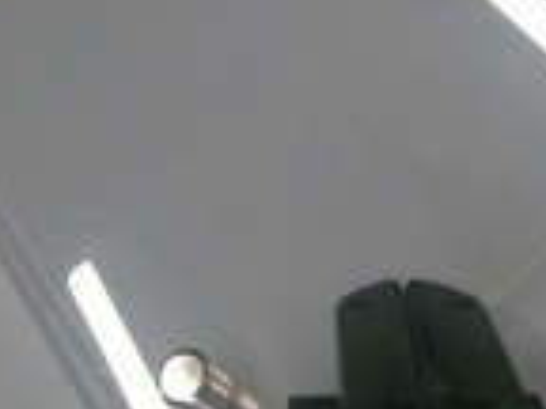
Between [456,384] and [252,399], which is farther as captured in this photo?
[252,399]

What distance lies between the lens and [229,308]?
0.179m

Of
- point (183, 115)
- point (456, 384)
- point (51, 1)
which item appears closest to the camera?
point (456, 384)

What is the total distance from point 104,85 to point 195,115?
29 millimetres

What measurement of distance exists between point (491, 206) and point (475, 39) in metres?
0.041

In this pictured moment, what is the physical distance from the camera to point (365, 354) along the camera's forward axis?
88 mm

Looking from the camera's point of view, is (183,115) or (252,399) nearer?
(252,399)

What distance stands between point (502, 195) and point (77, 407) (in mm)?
103

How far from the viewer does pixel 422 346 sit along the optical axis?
3.57 inches

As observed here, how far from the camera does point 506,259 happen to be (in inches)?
6.52

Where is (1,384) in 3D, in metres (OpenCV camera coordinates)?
(-0.062, 0.042, 0.192)

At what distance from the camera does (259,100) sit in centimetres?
20.0

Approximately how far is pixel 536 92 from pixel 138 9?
107 millimetres

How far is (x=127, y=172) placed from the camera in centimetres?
20.4

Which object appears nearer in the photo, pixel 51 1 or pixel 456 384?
pixel 456 384

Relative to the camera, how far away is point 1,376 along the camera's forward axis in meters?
0.193

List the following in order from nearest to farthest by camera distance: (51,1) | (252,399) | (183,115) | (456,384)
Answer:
(456,384) → (252,399) → (183,115) → (51,1)

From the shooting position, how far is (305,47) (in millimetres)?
202

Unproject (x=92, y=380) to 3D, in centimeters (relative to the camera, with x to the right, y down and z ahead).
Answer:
(-4.0, 3.9, 18.3)

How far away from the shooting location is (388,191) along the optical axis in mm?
180

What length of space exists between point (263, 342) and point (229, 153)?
1.88 inches

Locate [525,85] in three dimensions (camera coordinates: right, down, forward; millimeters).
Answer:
(55, -26, 180)
